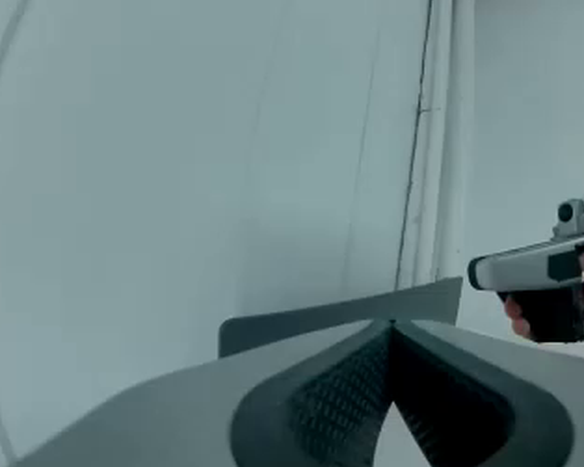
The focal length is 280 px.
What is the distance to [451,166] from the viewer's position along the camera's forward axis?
2.803ft

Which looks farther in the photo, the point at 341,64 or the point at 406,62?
the point at 406,62

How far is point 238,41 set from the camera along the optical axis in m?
0.503

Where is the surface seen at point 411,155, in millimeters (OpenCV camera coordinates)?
(384, -255, 833)

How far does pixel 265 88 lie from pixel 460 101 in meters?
0.750

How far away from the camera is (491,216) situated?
82.0 centimetres

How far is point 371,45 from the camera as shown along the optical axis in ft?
2.239

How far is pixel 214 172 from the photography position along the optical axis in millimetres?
528

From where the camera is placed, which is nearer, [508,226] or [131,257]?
[131,257]

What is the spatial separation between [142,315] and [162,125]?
0.315 m

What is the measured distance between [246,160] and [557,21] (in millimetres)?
1264

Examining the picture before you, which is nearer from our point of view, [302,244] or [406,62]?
[302,244]

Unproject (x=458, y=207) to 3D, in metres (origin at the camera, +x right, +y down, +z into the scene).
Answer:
(0.567, -0.079, 0.848)

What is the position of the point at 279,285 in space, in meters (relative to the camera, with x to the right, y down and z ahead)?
(-0.028, 0.113, 0.632)

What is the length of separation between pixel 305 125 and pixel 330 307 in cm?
39.7

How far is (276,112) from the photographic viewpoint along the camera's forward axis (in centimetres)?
57.4

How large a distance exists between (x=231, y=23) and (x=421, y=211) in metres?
0.712

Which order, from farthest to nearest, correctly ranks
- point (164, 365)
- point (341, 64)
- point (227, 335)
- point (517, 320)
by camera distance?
1. point (341, 64)
2. point (164, 365)
3. point (227, 335)
4. point (517, 320)

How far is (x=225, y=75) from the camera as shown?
50.5 cm

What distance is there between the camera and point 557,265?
0.437 ft

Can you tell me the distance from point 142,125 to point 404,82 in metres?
0.761

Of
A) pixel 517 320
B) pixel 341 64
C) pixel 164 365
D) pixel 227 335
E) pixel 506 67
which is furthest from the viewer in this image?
pixel 506 67

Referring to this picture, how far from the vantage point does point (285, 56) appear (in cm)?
56.0
